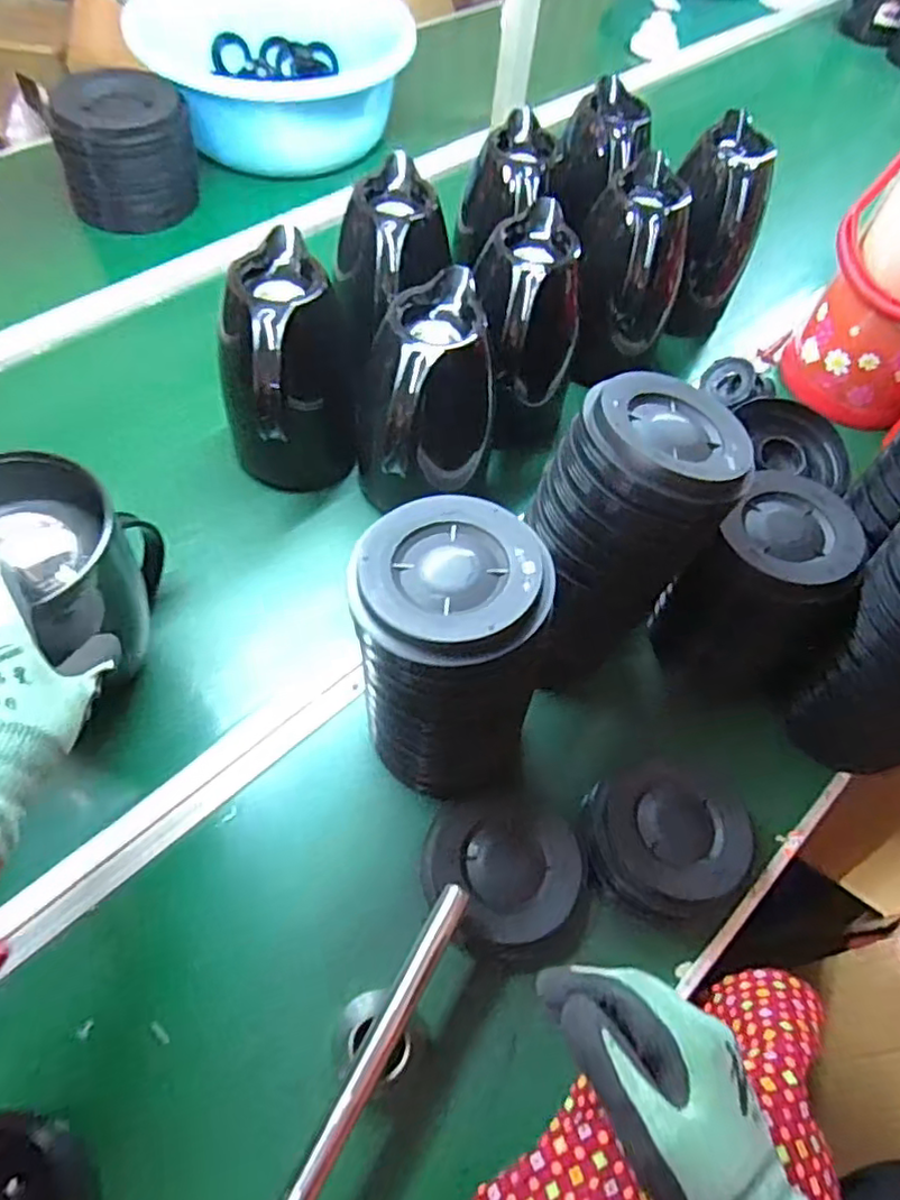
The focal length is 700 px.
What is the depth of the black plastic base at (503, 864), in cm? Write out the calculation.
Edge pixels: (420, 874), (586, 874)
Real size ≈ 12.4 cm
Size in pixels = 586 - 420 = 166 px
Depth = focal length × real size / size in pixels = 700 × 12.4 / 166 = 52.3 cm
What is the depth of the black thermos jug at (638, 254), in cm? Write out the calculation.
Edge pixels: (645, 150), (619, 373)
Real size ≈ 23.9 cm
Size in pixels = √((645 - 619)² + (373 - 150)²) = 225 px
Depth = focal length × real size / size in pixels = 700 × 23.9 / 225 = 74.4 cm
